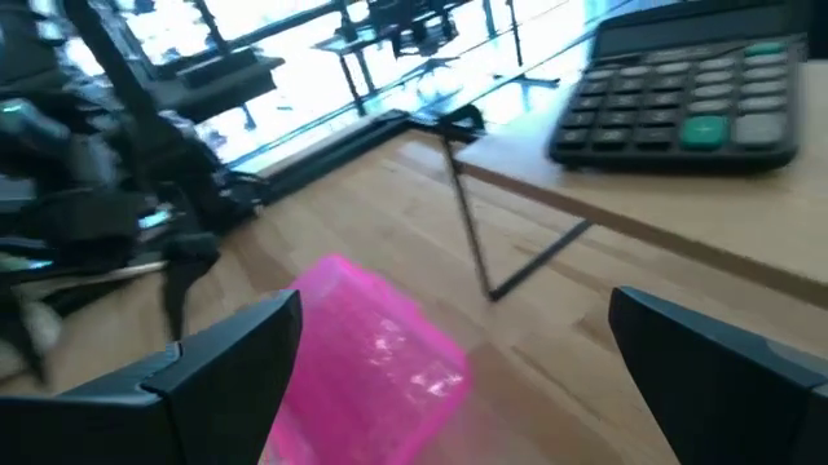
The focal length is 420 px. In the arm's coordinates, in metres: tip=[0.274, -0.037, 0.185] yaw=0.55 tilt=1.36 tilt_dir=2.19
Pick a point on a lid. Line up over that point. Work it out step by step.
Lid: pixel (375, 349)
Where the gripper would land: below the picture
Gap right in the picture ~ -0.112 m
Gap up in the picture ~ 0.174 m
Picture right, in the arm's axes = (cos(yaw), sin(yaw)) = (cos(0.55), sin(0.55)) = (0.853, 0.523)
Picture up, in the arm's axes = (-sin(yaw), cos(yaw)) = (-0.523, 0.853)
Move = gap right * picture right + gap up * picture up = -0.112 * (0.853, 0.523) + 0.174 * (-0.523, 0.853) = (-0.187, 0.090) m
Target = tip + move = (0.274, -0.037) + (-0.187, 0.090) = (0.087, 0.053) m
Length of the move = sqrt((-0.187)**2 + 0.090**2) = 0.208 m
Already lined up (within 0.02 m)? 0.208 >= 0.02, so no
